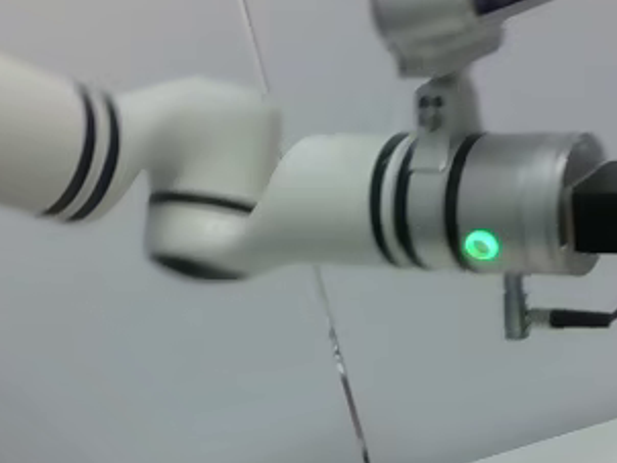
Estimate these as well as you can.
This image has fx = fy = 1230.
Tell me if pixel (448, 306) is beyond 37 centimeters from the camera.
Answer: Yes
Is the distance from the camera to pixel (395, 423) greater than the distance to pixel (444, 239)?
Answer: Yes
What's the straight distance from pixel (127, 433) over to pixel (395, 423)?
Answer: About 18.4 centimeters
How far away does pixel (350, 21) sit from the point where this was shot?
Answer: About 83.5 centimeters
